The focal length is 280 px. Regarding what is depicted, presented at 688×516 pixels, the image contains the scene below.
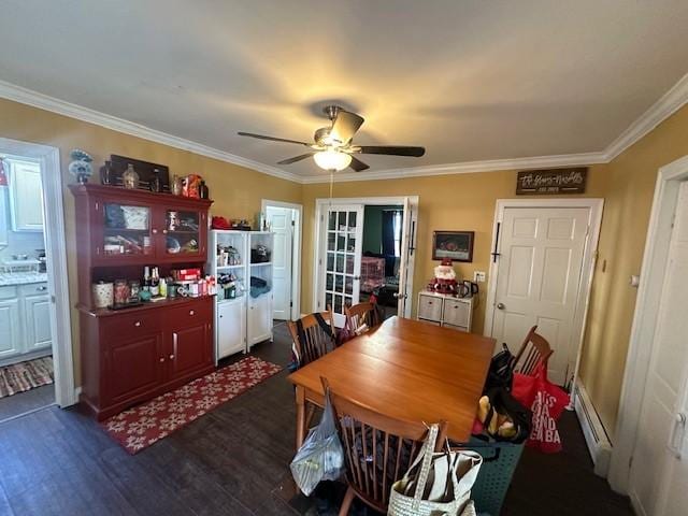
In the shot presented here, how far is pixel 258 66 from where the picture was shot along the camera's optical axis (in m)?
1.52

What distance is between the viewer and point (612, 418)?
2004 millimetres

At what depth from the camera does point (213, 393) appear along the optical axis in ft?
8.58

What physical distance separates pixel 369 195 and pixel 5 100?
345 cm

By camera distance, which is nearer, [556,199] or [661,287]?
[661,287]

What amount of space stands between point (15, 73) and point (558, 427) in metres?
4.78

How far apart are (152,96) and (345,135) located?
1.40 meters

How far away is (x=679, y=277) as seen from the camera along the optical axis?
4.96 ft

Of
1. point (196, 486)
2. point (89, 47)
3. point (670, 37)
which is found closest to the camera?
point (670, 37)

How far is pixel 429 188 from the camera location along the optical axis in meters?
3.59

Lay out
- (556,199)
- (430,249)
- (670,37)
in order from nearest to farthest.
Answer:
1. (670,37)
2. (556,199)
3. (430,249)

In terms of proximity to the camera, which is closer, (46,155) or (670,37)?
(670,37)

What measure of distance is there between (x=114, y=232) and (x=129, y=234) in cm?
11

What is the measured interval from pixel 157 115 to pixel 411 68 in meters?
2.06

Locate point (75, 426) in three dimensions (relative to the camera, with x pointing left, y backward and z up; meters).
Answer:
(2.06, -2.12, -1.29)

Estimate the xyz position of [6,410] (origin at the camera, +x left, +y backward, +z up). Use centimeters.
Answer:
(275, -225, -124)

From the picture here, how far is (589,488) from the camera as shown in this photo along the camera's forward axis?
181cm

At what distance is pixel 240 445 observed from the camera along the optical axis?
2.03 metres

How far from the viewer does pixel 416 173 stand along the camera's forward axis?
3.63 meters

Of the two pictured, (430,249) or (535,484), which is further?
(430,249)

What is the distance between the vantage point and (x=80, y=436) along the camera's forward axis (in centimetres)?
202

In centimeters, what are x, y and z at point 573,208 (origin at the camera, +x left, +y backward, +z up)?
(-237, -285, 52)

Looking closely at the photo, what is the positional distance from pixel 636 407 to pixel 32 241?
233 inches
